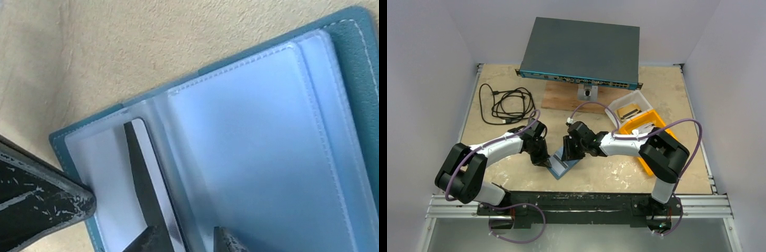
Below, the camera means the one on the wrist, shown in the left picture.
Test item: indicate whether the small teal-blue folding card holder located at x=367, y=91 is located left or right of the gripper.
right

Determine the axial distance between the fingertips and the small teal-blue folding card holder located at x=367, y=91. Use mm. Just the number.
11

